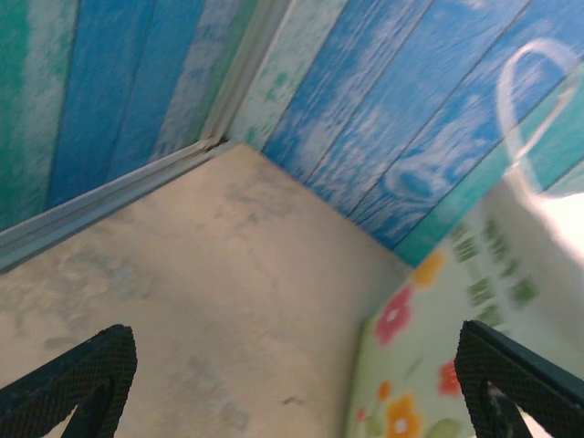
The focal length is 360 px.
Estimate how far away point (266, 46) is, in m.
0.537
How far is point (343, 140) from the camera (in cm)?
57.2
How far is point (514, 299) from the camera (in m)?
0.221
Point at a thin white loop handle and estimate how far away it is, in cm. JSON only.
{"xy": [552, 49], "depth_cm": 43.5}
